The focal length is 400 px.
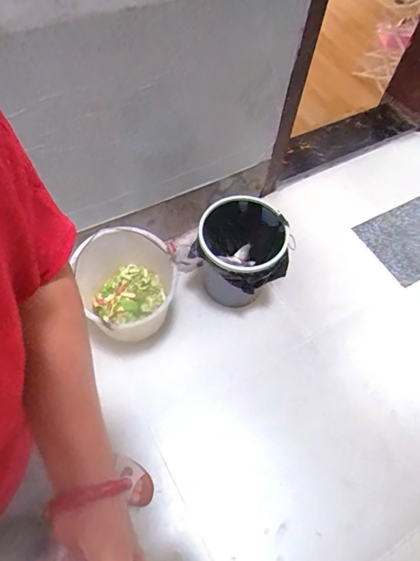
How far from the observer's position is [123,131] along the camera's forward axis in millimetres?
1183

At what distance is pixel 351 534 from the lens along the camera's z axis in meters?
1.034

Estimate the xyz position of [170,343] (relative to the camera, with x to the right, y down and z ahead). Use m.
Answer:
(-0.128, 0.207, 1.304)

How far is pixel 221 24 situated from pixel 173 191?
1.579 ft

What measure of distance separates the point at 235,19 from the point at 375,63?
3.123 ft

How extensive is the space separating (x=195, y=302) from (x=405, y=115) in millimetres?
1021

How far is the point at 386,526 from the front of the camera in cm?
105.3

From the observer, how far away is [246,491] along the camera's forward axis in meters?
1.089

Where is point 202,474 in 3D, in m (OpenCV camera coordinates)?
(-0.019, 0.532, 1.092)

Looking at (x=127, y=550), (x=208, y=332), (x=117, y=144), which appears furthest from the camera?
(x=208, y=332)

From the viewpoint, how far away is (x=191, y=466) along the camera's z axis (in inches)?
43.32

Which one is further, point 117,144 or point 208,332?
point 208,332

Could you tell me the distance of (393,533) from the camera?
3.423 feet

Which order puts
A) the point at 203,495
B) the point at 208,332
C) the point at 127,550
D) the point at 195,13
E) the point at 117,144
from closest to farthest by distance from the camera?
the point at 127,550 < the point at 195,13 < the point at 203,495 < the point at 117,144 < the point at 208,332

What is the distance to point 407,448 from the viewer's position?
3.827ft

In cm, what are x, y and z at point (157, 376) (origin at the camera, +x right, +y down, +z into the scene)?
(-16.3, 29.7, 122.7)

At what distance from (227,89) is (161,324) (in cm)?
76.1

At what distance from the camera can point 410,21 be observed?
1.403 m

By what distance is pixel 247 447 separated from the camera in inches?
45.82

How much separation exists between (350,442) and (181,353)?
574mm

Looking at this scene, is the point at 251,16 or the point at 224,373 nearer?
the point at 251,16

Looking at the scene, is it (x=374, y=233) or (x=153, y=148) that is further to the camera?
(x=374, y=233)

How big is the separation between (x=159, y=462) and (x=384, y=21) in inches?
73.47
